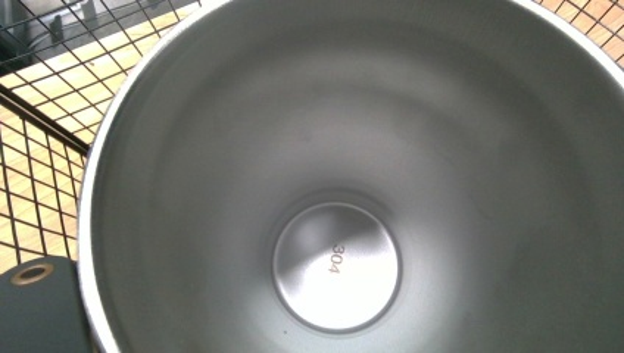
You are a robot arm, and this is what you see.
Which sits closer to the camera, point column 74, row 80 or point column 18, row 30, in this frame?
Point column 74, row 80

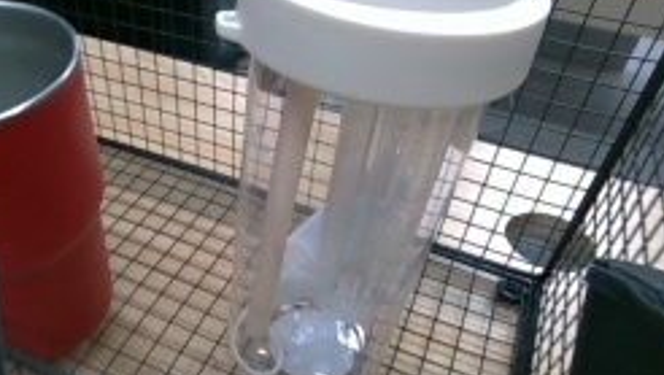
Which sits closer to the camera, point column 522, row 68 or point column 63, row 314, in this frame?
Point column 522, row 68

